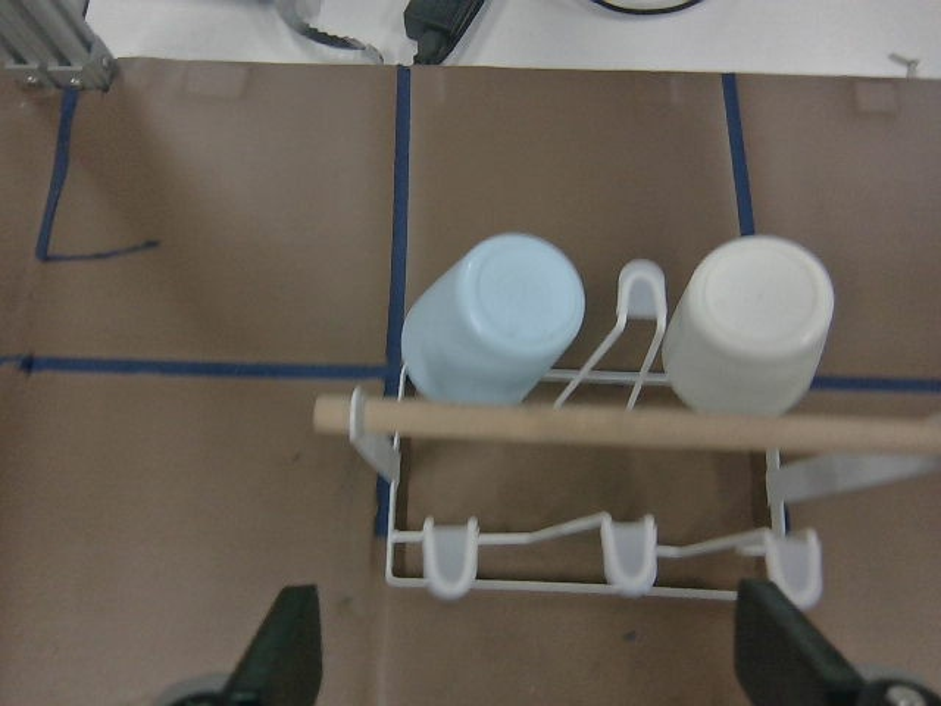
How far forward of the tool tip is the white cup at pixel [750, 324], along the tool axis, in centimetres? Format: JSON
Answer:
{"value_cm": 14.6}
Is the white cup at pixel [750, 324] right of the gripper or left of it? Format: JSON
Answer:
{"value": "right"}
